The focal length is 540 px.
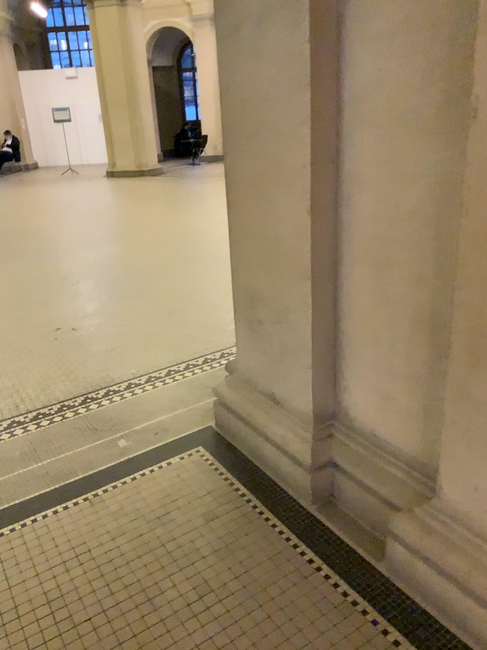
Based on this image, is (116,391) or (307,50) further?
(116,391)

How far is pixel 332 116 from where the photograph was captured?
1.68 meters

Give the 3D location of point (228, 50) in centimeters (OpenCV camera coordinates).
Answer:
(-5, -94, 189)

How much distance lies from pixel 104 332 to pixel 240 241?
6.44 ft

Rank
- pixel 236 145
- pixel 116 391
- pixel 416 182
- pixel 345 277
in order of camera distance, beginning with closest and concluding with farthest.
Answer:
pixel 416 182, pixel 345 277, pixel 236 145, pixel 116 391

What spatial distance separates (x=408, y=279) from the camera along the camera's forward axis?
1.59m

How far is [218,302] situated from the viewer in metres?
4.22

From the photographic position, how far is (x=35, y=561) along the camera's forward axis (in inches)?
71.3

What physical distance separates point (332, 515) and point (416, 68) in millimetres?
1485

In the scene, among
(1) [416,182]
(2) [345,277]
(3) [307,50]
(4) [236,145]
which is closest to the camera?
(1) [416,182]

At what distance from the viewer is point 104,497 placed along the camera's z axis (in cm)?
211

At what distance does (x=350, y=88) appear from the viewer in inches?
63.1

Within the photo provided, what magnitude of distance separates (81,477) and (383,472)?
48.7 inches

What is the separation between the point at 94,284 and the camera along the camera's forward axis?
4.84 m

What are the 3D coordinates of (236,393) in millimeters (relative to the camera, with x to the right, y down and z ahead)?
(-29, 337, 2395)

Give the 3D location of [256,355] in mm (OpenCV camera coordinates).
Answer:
(58, 159, 2271)

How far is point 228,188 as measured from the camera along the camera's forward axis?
2.11 meters

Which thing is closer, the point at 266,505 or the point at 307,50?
the point at 307,50

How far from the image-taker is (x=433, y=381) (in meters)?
1.59

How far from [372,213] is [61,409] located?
76.4 inches

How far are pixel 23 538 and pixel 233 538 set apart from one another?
0.76m

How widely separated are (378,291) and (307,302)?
27 cm

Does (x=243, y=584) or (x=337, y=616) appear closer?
(x=337, y=616)
